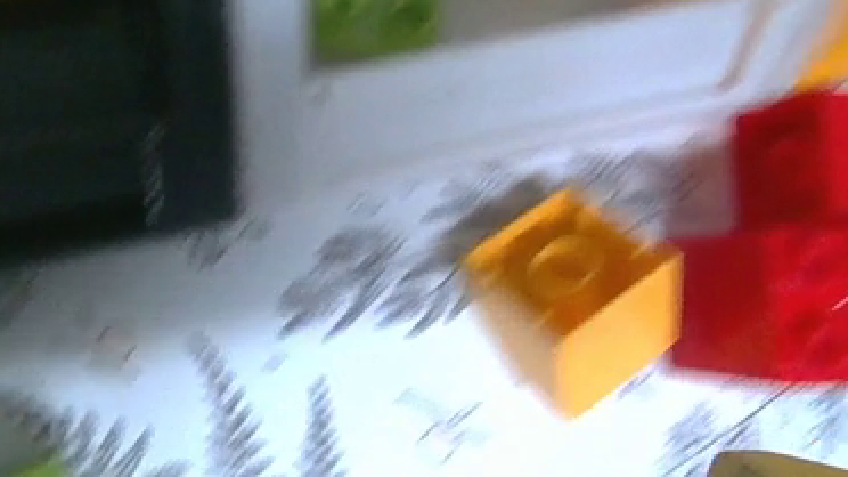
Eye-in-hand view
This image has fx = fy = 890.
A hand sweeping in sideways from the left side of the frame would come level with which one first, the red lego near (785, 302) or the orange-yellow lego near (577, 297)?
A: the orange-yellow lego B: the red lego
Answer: A
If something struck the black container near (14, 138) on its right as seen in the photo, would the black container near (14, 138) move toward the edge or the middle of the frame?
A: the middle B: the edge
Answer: B
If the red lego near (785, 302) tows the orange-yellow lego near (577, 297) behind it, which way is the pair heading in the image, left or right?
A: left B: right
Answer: B
